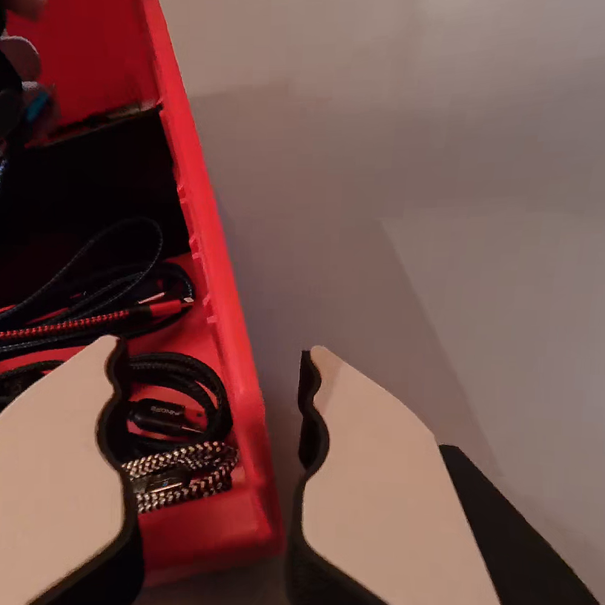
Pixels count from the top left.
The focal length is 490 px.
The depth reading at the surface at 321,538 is 0.069 metres.
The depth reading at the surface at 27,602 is 0.053 metres.
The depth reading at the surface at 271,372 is 0.203 metres.
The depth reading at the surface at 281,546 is 0.122 metres.
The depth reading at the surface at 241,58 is 0.336 metres.
